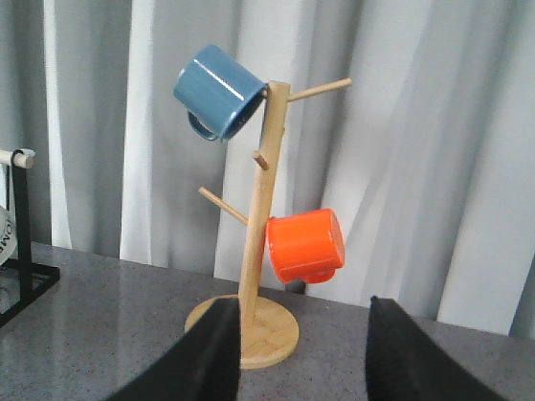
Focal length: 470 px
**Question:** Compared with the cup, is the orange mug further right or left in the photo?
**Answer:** right

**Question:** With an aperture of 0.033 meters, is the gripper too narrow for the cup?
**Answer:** yep

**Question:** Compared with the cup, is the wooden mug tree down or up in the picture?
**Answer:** down

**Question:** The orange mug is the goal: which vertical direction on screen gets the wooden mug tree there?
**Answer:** up

